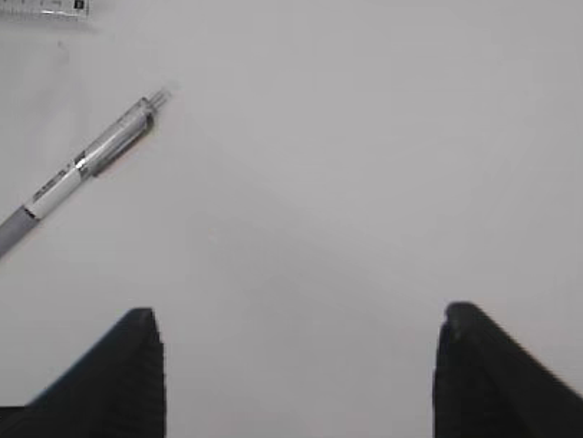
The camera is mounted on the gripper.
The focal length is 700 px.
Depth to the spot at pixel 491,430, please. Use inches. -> About 3.7 in.
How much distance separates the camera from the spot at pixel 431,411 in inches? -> About 14.6 in.
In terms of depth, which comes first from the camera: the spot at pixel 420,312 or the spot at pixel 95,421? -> The spot at pixel 95,421.
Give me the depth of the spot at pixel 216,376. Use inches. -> About 14.7 in.
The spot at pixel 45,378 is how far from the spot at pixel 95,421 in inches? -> About 12.2 in.
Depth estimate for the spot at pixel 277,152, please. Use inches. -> About 15.1 in.
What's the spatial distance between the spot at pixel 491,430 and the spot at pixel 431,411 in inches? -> About 11.5 in.
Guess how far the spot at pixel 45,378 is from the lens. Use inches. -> About 14.7 in.
